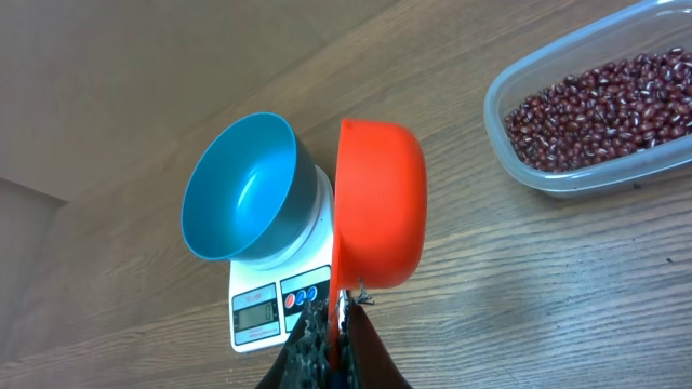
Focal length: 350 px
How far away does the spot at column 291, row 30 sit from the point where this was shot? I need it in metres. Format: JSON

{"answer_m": 0.541}

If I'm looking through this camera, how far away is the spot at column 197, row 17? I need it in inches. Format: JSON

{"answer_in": 20.1}

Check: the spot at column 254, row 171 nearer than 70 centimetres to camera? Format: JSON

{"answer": true}

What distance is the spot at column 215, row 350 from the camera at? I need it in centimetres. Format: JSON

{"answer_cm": 42.4}

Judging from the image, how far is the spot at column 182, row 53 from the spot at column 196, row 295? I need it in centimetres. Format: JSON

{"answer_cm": 37.6}

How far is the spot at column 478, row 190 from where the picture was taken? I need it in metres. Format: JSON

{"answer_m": 0.330}

